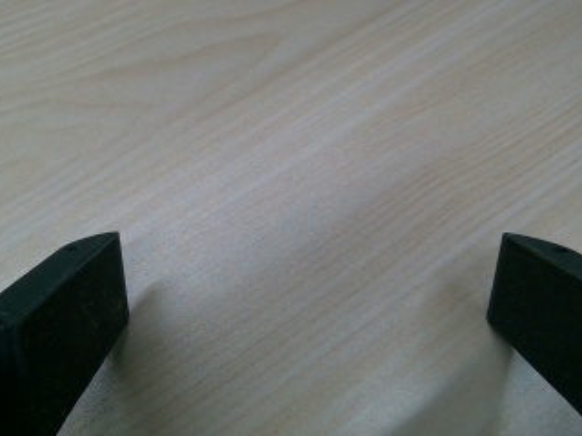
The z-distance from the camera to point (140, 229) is 13.6 cm.
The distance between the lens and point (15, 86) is 16.3 cm.
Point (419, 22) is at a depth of 19.6 cm.
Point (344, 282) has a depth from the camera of 13.1 cm.
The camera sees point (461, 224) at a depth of 14.3 cm.
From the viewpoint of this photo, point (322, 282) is 13.0 cm away.
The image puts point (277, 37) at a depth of 18.6 cm.
